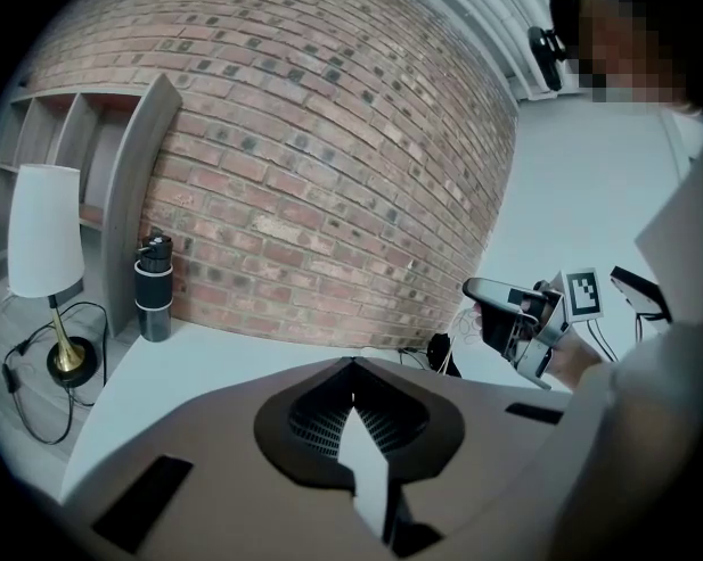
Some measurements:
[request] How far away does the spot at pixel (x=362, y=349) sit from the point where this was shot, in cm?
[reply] about 67.7cm
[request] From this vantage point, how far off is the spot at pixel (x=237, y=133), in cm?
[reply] about 28.6cm
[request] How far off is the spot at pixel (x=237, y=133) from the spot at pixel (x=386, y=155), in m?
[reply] about 0.415m
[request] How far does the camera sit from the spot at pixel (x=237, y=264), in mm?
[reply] about 406mm
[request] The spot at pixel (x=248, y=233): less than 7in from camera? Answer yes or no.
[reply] no
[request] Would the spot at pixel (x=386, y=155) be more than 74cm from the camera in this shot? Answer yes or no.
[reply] no
